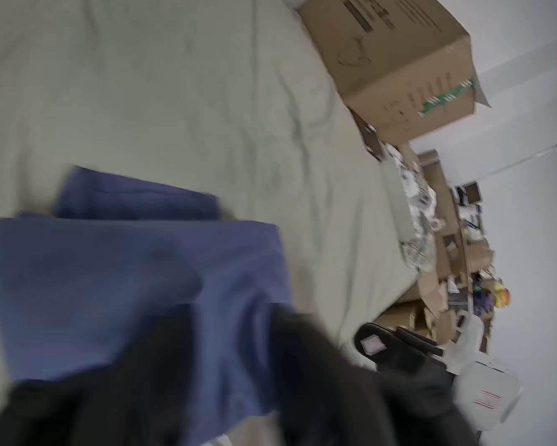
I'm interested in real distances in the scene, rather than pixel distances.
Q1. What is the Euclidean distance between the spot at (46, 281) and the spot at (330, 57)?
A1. Roughly 94.2 centimeters.

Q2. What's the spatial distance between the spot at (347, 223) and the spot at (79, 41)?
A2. It comes to 48.1 centimeters.

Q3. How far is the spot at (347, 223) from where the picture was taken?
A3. Approximately 43.7 centimeters.

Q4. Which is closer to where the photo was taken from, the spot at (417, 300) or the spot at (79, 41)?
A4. It's the spot at (79, 41).

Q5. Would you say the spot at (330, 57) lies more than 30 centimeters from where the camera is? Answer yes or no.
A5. yes

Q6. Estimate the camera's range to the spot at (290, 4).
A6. It's 76.3 centimeters away.

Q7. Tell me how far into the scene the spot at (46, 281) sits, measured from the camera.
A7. Depth: 8.4 centimeters.

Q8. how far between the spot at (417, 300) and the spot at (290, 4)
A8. I'd say 156.6 centimeters.

